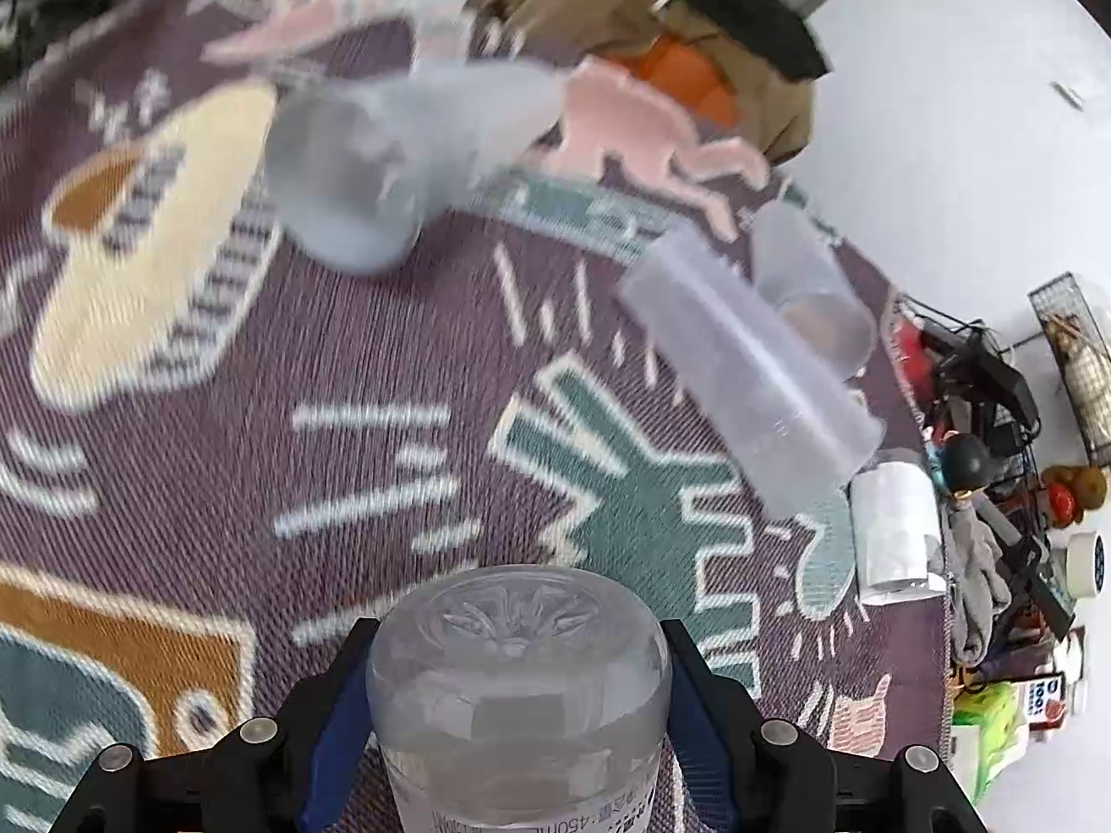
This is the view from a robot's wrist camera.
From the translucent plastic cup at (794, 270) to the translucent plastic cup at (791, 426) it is 5.4 inches.
